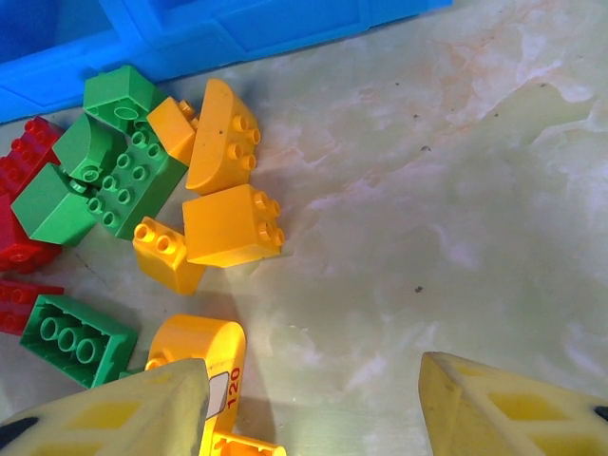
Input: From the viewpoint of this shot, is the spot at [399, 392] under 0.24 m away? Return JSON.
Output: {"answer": true}
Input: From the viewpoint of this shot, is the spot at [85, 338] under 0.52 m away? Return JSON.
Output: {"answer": true}
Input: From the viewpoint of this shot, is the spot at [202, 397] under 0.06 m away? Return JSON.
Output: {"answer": false}
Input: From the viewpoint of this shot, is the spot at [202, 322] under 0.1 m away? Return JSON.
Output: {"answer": false}
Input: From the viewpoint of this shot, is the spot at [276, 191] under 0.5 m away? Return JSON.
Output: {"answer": true}
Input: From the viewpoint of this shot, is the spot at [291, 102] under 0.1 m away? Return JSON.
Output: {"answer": false}
